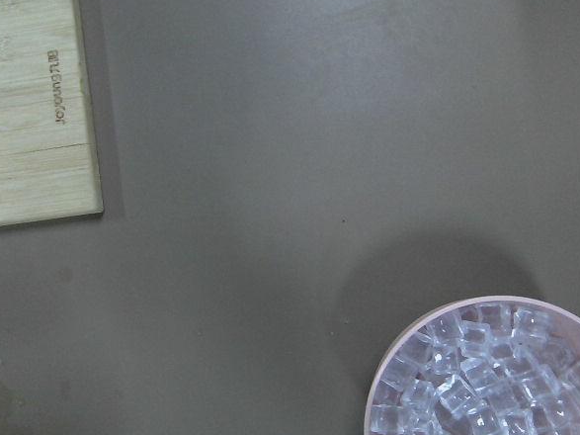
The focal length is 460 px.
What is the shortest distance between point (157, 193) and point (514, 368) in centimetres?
34.4

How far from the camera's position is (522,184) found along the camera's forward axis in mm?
417

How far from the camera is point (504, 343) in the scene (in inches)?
13.93

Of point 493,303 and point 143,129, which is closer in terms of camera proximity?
point 493,303

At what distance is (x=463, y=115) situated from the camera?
42.2 centimetres

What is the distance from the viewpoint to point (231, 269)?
43.3 cm

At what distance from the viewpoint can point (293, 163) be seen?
1.414 feet

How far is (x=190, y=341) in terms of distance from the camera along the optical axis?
17.07 inches

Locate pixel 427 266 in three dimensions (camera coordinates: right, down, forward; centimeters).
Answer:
(12.7, 4.5, 42.1)

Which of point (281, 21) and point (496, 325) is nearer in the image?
point (496, 325)

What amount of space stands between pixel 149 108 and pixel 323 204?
0.625 feet

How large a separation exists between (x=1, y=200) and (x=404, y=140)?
38.2cm

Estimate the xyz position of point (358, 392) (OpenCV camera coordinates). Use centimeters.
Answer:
(6.3, 16.3, 42.2)

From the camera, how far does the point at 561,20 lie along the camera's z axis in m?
0.42

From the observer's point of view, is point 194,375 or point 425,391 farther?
point 194,375

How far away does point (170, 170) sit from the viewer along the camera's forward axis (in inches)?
17.24

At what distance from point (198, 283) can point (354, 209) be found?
0.16 metres

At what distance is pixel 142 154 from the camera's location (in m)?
0.44

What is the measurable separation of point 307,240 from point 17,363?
0.31m

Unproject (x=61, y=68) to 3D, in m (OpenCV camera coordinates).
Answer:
(-0.214, -0.139, 0.430)

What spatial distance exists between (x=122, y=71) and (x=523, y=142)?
1.258 feet
